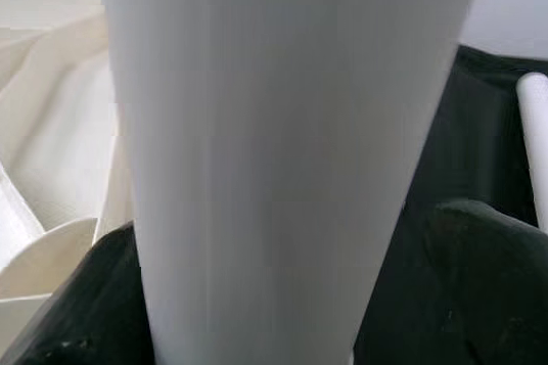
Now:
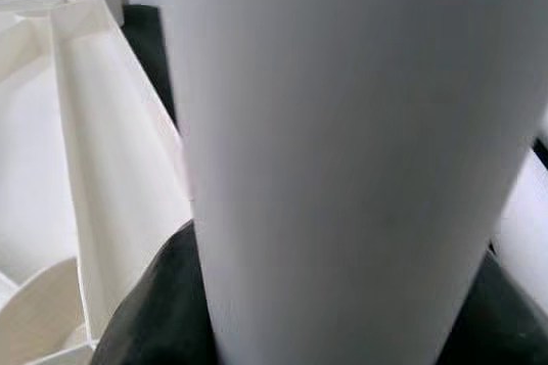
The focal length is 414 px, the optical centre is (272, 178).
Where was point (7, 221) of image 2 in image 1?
[62, 176]
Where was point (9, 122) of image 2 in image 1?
[90, 91]
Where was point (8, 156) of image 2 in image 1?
[80, 121]
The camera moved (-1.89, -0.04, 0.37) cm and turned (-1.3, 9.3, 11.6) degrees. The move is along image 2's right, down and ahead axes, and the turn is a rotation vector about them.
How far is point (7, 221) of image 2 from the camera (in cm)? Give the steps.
Same point in image 1: (62, 176)
Lens distortion: small
With the camera's turn undone = (62, 176) rotated by (1.3, -9.3, -11.6) degrees = (-27, 220)
Parallax in x = -27 - 7 = -34 px
Pixels from centre = -27 - 272 = -299 px
Depth = (focal length · move right - pixels from centre · move ahead) / parallax = (414 · (-1.89) - (-299) · 0.37) / (-34) = (-782.46 - (-110.63)) / (-34) = -671.83 / (-34) = 19.8 cm
